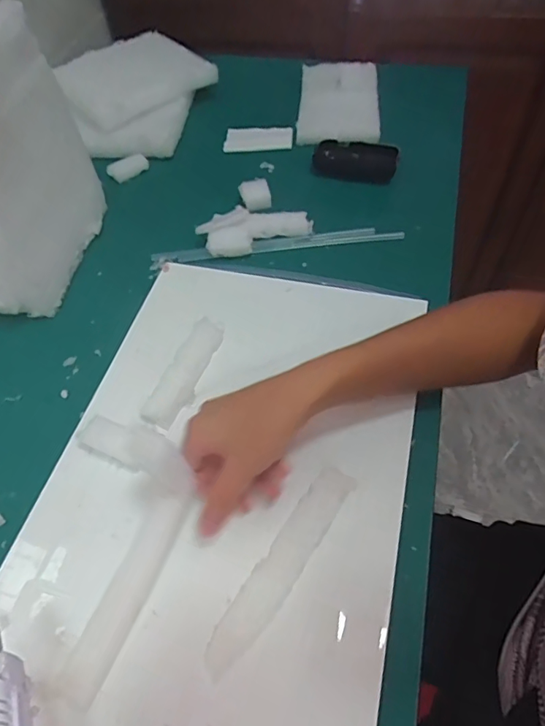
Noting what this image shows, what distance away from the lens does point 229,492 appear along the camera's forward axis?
1.194 ft

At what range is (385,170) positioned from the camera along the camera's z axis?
0.660 m

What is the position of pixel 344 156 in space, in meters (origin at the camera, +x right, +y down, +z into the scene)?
(0.098, -0.282, 0.667)

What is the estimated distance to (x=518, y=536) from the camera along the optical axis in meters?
0.516

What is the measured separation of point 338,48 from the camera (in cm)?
102.8

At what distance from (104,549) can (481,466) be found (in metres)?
1.016

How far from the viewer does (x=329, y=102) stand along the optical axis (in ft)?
2.442

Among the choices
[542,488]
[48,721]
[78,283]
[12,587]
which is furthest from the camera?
[542,488]

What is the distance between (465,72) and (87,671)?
0.976 metres

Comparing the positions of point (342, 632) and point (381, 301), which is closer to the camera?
point (342, 632)

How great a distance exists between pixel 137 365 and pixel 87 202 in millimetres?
244

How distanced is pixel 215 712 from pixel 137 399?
0.255m

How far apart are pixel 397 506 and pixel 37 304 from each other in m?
0.425

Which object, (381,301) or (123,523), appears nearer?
(123,523)

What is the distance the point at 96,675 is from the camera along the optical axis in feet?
1.115

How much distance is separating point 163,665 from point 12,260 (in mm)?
382

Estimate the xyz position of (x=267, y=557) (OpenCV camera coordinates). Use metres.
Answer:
(-0.004, 0.148, 0.371)

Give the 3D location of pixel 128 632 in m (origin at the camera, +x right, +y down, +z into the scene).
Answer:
(-0.106, 0.197, 0.358)

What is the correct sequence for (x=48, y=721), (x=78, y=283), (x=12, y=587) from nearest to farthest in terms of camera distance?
1. (x=48, y=721)
2. (x=12, y=587)
3. (x=78, y=283)

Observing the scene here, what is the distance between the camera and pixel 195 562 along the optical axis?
0.383 m

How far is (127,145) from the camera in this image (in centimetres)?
71.5

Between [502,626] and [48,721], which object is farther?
[502,626]

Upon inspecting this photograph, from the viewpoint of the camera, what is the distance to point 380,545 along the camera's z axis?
370 millimetres
